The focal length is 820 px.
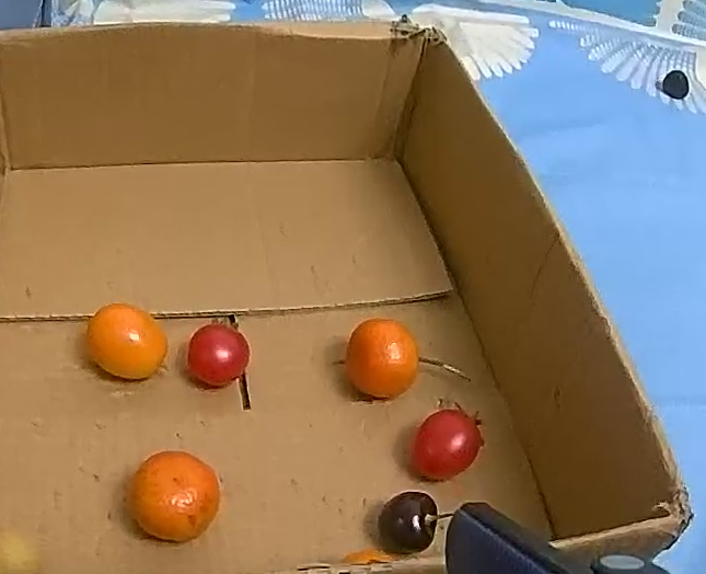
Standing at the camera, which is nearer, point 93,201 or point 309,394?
point 309,394

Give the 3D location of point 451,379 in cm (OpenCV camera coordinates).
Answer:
(5.3, 4.8, 42.9)

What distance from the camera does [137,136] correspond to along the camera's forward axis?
49.2 cm

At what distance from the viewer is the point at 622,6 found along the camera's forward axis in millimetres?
794

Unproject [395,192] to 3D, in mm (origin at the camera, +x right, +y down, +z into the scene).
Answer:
(28, -61, 527)

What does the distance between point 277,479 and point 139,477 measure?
0.072 m

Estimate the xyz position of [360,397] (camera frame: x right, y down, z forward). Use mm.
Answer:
(4, 55, 412)

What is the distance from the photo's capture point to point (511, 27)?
75.8cm

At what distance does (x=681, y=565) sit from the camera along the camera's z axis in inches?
15.57

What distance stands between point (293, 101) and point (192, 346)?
0.185m

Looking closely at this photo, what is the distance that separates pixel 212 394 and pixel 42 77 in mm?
216

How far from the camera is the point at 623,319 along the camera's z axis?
0.521m

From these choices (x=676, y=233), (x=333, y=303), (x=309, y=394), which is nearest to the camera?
(x=309, y=394)

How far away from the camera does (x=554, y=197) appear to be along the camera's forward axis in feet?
1.960

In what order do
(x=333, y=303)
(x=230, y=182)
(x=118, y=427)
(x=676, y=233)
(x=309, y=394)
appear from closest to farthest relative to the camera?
(x=118, y=427), (x=309, y=394), (x=333, y=303), (x=230, y=182), (x=676, y=233)

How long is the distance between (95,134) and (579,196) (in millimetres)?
355

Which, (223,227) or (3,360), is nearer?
(3,360)

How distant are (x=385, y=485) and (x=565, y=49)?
0.528 m

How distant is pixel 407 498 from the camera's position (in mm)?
348

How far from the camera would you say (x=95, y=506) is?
13.42 inches

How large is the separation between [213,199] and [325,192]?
0.072 m

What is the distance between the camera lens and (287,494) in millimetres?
365
